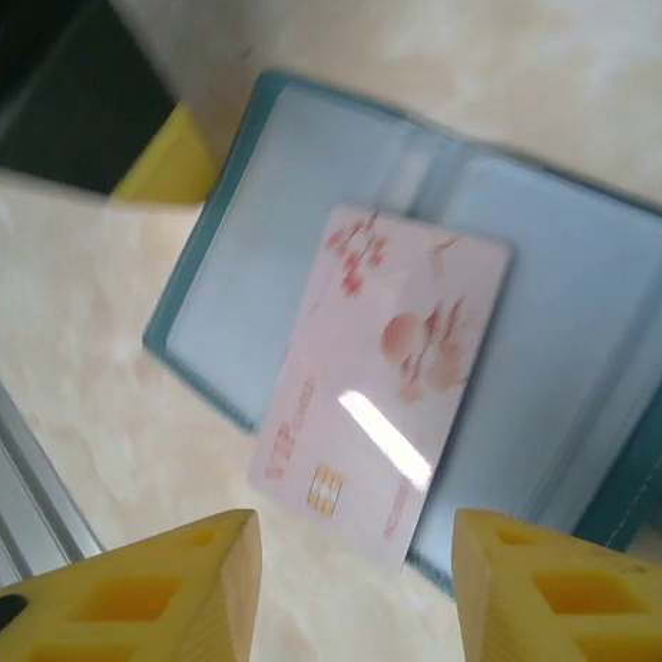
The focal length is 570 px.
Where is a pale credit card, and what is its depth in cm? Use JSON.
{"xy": [403, 290], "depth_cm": 14.8}
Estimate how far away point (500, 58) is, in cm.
15.0
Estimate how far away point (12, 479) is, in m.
0.239
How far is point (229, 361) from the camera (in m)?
0.186
